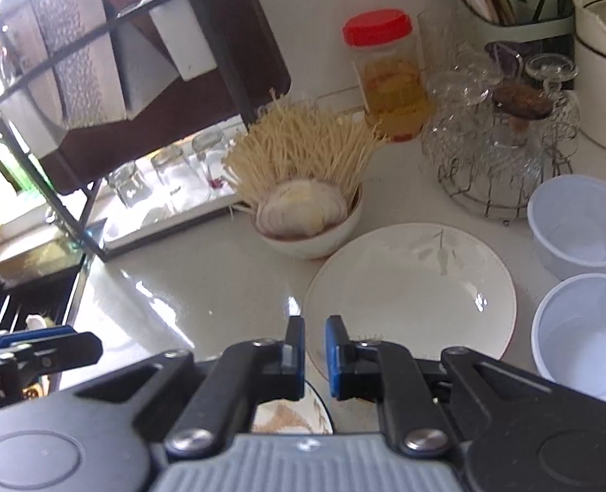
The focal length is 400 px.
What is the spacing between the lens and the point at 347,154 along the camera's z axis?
389 mm

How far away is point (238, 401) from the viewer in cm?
6.9

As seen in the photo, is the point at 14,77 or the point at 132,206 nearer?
the point at 14,77

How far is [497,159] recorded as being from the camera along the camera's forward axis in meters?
0.337

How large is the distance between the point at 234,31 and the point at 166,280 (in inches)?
12.91

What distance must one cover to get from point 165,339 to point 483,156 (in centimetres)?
38.7

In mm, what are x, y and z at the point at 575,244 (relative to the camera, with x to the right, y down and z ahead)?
(277, 2, 337)

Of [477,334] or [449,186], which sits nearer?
[477,334]

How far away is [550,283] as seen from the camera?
325 millimetres

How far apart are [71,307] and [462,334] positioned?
511 millimetres

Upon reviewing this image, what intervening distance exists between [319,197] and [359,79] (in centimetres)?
24.4

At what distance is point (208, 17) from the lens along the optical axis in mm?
352

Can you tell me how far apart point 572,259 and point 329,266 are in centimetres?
22.5

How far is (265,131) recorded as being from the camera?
407 millimetres

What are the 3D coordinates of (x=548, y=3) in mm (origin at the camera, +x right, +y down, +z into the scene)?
(355, -347, 414)

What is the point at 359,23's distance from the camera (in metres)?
0.457

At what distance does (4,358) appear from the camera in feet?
0.430

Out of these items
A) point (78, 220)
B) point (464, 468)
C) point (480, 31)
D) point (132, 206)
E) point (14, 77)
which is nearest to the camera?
point (464, 468)

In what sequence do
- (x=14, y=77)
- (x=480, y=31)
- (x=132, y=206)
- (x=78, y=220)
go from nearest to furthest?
(x=14, y=77), (x=480, y=31), (x=78, y=220), (x=132, y=206)

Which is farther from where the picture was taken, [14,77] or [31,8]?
[14,77]

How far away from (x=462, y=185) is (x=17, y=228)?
0.864 m

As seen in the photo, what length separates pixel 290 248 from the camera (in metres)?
0.380

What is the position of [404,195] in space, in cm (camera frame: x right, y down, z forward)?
(12.1, -6.0, 46.3)
